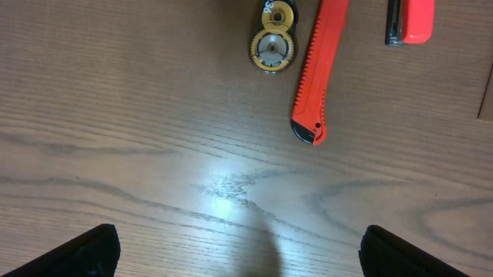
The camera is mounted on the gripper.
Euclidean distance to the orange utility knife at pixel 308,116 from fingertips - 7.3 in.
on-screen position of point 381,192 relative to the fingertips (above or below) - Above.
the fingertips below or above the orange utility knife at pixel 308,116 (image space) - Below.
